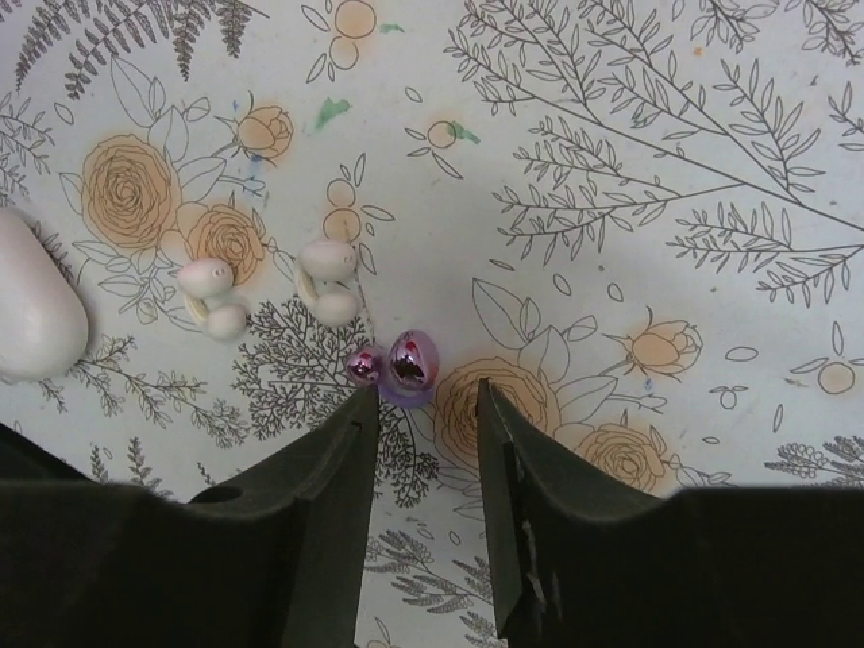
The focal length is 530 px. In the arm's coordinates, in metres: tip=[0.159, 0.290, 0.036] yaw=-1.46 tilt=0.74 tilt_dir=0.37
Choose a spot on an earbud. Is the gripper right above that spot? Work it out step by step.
Earbud: pixel (326, 259)
Spot straight below the gripper: (444, 377)
Offset right in the picture ≈ -0.034 m
Offset up in the picture ≈ 0.038 m
Picture right, in the arm's axes = (cos(yaw), sin(yaw)) = (cos(-1.46), sin(-1.46)) = (0.111, -0.994)
Picture up, in the arm's axes = (-sin(yaw), cos(yaw)) = (0.994, 0.111)
Move = offset right · picture right + offset up · picture up = -0.034 · (0.111, -0.994) + 0.038 · (0.994, 0.111) = (0.034, 0.038) m
Goal = tip + move = (0.159, 0.290) + (0.034, 0.038) = (0.193, 0.328) m
Length of the move = √(0.034² + 0.038²) = 0.051 m
Lined up (within 0.02 m)? 0.051 ≥ 0.02, so no
